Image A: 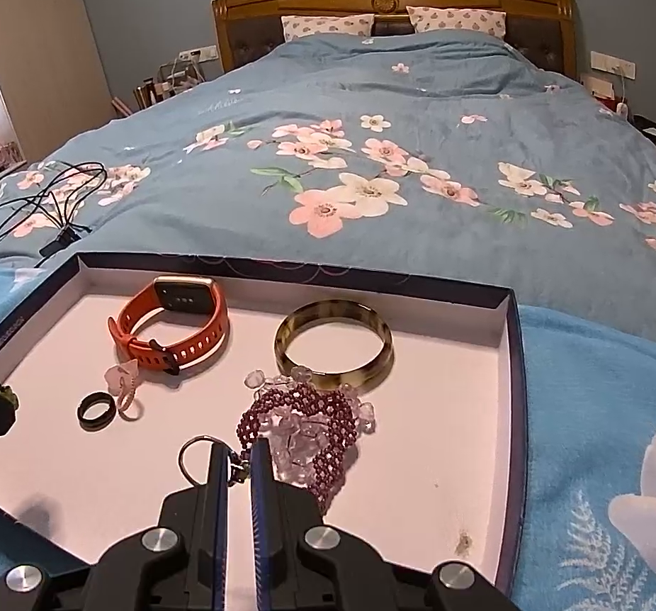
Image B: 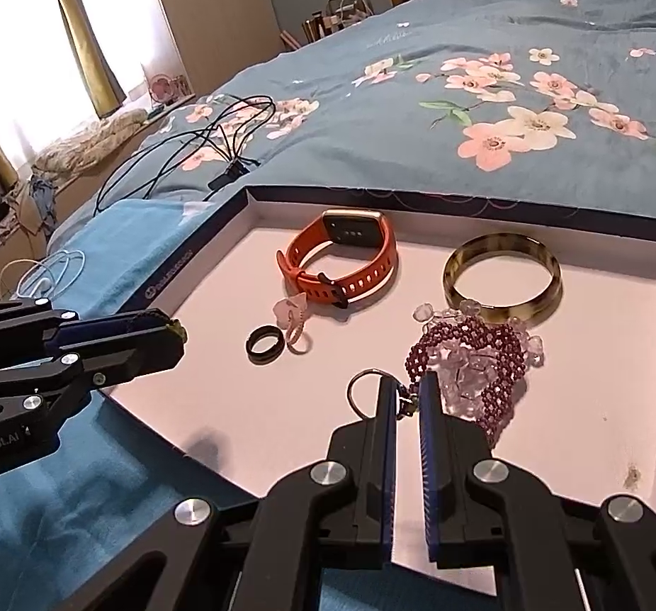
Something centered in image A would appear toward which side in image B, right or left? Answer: right
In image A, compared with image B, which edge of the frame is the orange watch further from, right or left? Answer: right
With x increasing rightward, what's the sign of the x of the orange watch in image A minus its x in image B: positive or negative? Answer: negative
